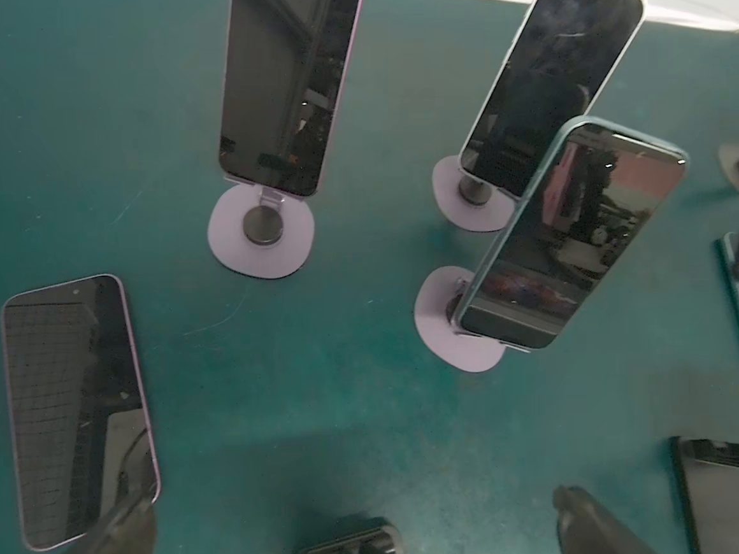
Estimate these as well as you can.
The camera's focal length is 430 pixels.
the phone at x=79, y=416 distance from fingertips: 237mm
